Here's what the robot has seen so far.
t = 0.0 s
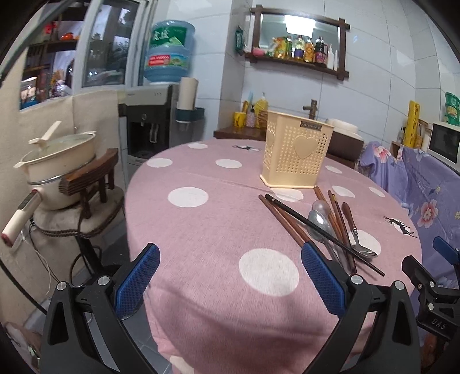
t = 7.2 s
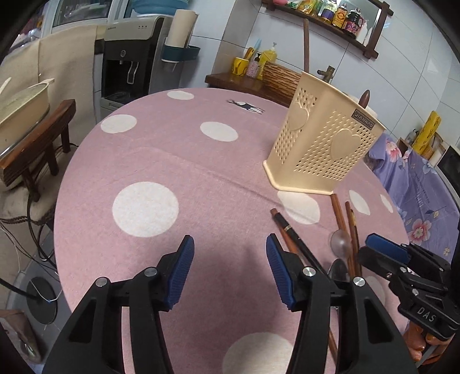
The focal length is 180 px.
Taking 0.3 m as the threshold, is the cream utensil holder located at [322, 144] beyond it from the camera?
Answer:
No
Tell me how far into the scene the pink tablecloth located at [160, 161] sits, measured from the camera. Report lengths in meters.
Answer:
0.211 m
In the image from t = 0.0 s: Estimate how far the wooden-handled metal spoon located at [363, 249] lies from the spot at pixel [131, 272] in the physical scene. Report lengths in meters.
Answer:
0.291 m
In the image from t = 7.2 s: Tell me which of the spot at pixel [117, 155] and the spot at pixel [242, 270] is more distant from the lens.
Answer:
The spot at pixel [117, 155]
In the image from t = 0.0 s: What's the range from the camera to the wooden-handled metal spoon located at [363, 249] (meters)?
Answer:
0.205 m
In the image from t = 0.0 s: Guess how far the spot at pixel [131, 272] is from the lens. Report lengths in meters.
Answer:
0.071 m
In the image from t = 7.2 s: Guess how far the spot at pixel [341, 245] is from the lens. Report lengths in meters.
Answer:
0.187 m
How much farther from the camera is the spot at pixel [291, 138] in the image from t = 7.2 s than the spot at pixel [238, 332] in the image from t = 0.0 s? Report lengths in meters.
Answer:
0.083 m
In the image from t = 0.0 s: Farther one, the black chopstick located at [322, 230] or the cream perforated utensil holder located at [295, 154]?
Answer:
The cream perforated utensil holder
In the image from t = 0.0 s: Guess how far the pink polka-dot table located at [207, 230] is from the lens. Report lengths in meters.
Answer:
0.231 m
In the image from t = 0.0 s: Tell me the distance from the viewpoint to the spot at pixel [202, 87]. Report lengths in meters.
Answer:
0.899 m
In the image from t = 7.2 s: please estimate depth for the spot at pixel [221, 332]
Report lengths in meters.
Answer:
0.107 m
